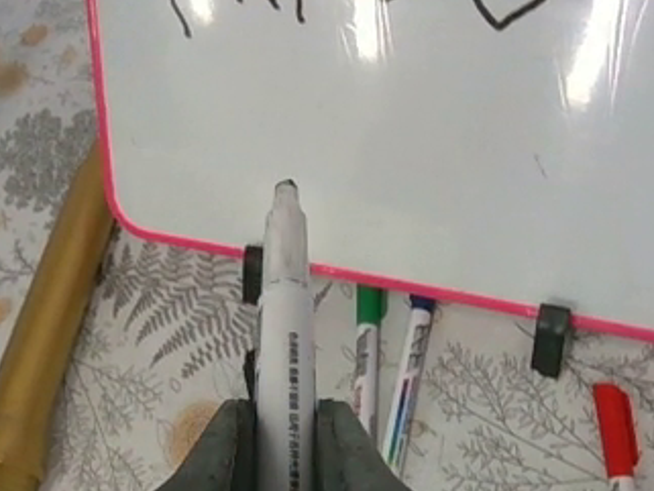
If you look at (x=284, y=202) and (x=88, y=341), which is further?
(x=88, y=341)

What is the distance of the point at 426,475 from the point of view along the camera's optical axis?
403 mm

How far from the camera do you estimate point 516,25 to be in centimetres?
36.1

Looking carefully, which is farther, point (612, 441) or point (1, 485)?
point (1, 485)

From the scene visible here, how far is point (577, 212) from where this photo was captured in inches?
14.73

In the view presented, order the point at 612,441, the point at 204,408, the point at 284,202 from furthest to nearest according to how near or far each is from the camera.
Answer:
the point at 204,408 → the point at 612,441 → the point at 284,202

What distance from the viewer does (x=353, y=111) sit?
40.6 centimetres

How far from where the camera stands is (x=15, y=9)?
666 millimetres

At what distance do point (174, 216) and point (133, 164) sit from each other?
0.036 metres

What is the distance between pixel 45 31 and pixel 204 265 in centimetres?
25.6

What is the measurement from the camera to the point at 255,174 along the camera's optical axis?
441mm

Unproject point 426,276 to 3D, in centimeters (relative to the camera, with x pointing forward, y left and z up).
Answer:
(41.6, -4.6, -1.5)

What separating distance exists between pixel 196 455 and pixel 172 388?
14.48 inches

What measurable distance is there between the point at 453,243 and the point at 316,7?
12.1 cm

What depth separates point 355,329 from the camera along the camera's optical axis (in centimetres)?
44.7

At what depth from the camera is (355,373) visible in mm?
429

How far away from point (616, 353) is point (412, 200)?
0.115m

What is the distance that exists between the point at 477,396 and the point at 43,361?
232 millimetres

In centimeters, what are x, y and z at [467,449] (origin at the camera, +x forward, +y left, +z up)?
(40.2, -6.4, -9.4)

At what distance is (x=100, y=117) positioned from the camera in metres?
0.473

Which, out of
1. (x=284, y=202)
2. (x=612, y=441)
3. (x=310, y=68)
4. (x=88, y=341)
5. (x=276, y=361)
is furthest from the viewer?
(x=88, y=341)

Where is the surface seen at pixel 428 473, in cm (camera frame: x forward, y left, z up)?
(40.2, -4.6, -10.5)

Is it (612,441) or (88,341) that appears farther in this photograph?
(88,341)
